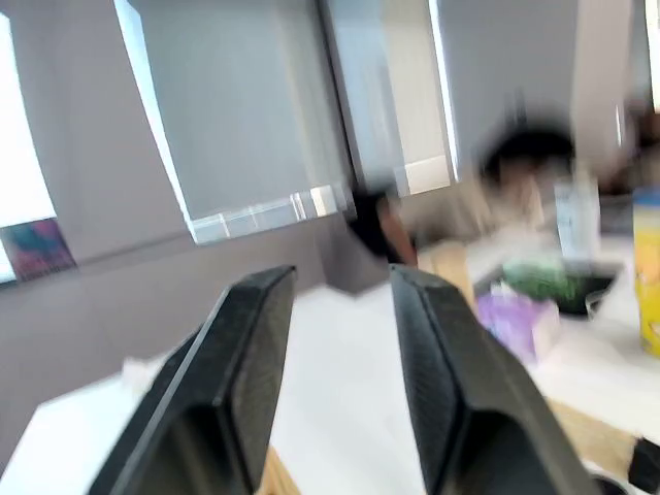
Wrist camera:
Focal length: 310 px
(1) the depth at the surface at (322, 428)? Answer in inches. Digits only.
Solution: 18
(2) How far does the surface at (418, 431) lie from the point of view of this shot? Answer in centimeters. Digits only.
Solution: 7
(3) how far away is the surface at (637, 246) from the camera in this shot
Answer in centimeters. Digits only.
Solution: 38
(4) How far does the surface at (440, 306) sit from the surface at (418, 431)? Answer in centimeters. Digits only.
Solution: 3
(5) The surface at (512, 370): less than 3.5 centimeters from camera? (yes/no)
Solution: No
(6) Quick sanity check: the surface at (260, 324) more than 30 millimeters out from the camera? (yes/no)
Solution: Yes
